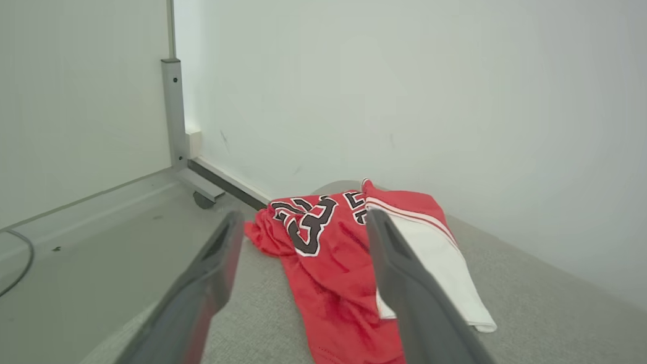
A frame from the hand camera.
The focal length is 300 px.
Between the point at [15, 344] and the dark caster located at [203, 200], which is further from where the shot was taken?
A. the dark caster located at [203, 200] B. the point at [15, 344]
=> A. the dark caster located at [203, 200]
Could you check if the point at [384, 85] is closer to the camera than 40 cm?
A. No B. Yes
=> A. No
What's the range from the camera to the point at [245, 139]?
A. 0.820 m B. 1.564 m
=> A. 0.820 m
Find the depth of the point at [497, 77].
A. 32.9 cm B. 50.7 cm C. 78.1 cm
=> B. 50.7 cm
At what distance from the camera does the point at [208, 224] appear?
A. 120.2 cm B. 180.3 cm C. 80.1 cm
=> C. 80.1 cm
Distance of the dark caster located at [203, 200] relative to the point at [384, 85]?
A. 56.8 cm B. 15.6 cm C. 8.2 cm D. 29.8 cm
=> A. 56.8 cm
